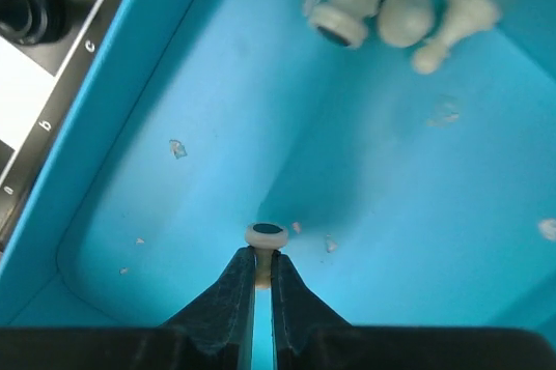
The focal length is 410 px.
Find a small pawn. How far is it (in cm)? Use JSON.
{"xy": [267, 237], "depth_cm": 14.1}
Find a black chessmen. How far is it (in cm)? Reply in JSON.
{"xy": [23, 6], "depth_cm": 10.7}
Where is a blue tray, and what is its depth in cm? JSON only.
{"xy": [438, 177], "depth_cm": 14.5}
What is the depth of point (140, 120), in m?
0.14
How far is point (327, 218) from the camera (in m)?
0.16
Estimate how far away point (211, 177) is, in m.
0.15
